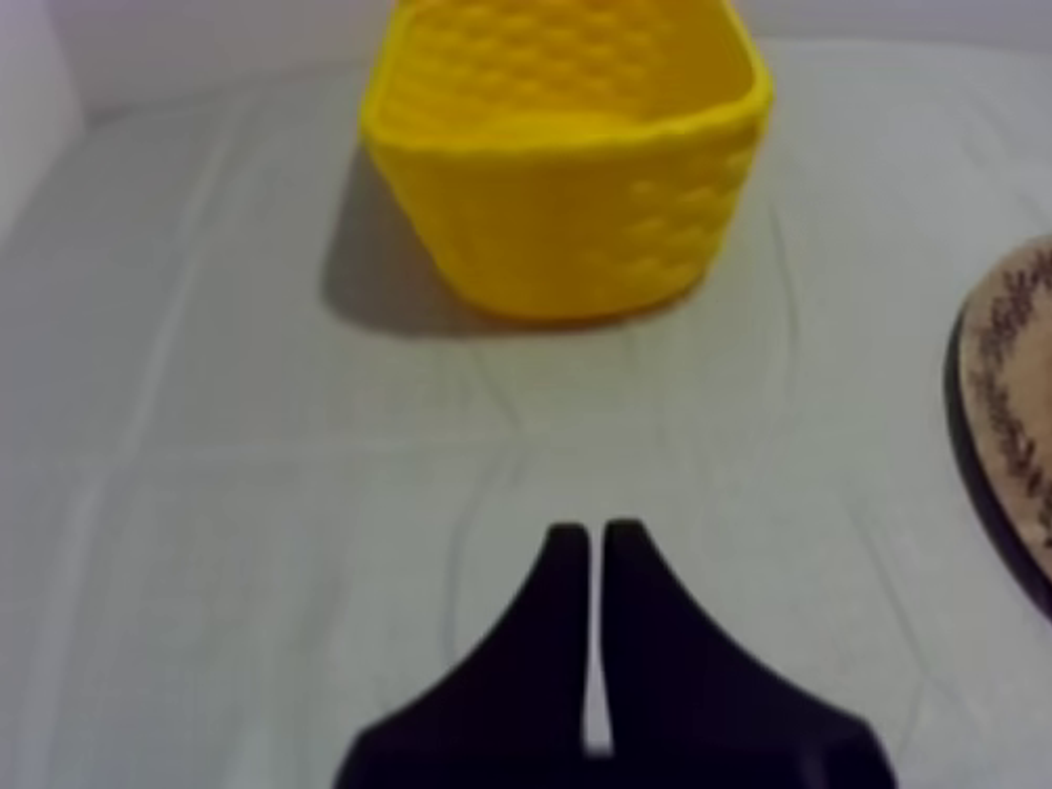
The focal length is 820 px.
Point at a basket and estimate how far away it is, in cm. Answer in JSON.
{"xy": [572, 147], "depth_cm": 31.0}
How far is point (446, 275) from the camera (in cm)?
41.1
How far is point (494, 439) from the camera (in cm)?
36.6
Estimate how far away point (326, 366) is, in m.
0.404
